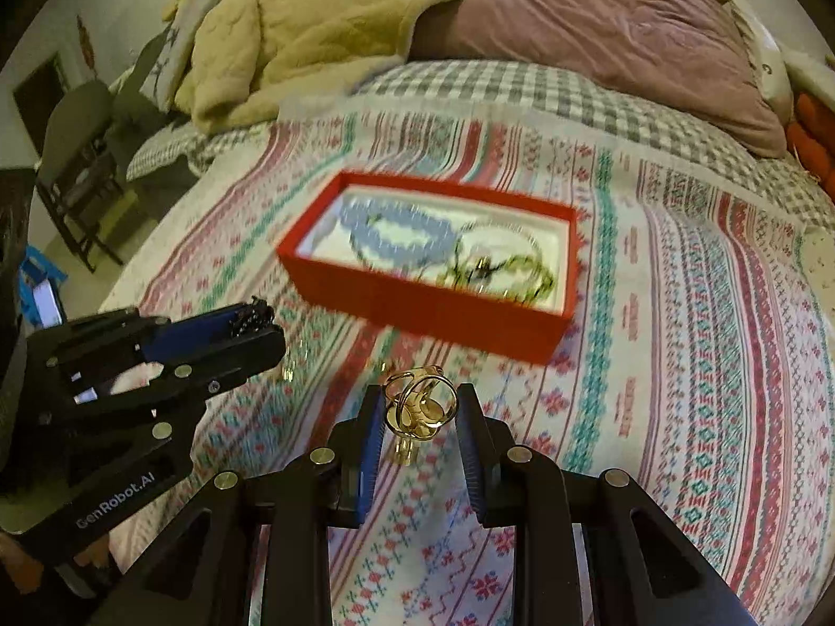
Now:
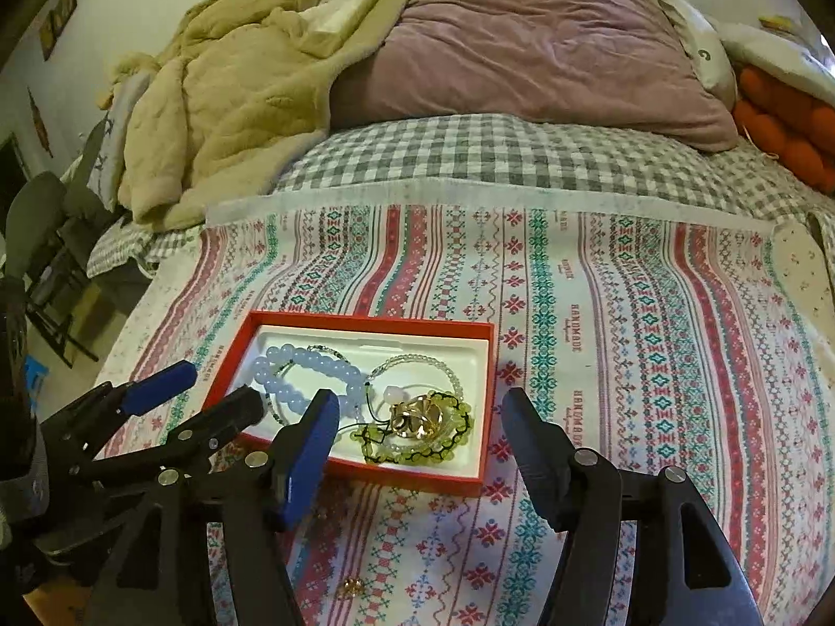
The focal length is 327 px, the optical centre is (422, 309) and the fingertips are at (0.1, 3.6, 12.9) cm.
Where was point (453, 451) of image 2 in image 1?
[535, 303]
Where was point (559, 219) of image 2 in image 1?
[623, 161]
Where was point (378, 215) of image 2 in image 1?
[461, 126]
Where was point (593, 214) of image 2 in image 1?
[653, 164]
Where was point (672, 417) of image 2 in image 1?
[711, 339]
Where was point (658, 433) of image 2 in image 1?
[699, 348]
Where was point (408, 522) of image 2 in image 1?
[476, 379]
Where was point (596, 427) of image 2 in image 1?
[649, 327]
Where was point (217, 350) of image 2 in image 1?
[285, 218]
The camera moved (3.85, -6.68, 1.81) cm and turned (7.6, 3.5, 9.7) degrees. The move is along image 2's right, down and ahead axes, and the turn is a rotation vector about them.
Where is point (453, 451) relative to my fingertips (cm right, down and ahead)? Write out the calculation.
In image 1: (535, 303)
Lens distortion: too large to triangulate
Estimated depth ≈ 16.6 cm
Right of the camera ≈ 1.7 cm
Down from the camera ≈ 7.8 cm
From the fingertips = (right, down, depth) − fingertips = (1.7, 7.8, 16.6) − (0.1, 3.6, 12.9) = (1.6, 4.2, 3.7) cm
Between the fingers? no
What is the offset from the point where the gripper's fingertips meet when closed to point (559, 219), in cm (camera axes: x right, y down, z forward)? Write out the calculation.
In image 1: (623, 161)
Lens distortion: too large to triangulate
Estimated depth ≈ 29.5 cm
Right of the camera ≈ 13.6 cm
Down from the camera ≈ -8.9 cm
From the fingertips = (right, down, depth) − fingertips = (13.6, -8.9, 29.5) − (0.1, 3.6, 12.9) = (13.5, -12.5, 16.6) cm
Between the fingers? no
